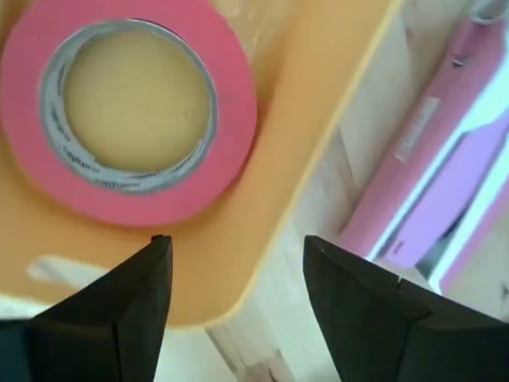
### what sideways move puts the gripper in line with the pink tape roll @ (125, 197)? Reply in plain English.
That's 52 millimetres to the left.

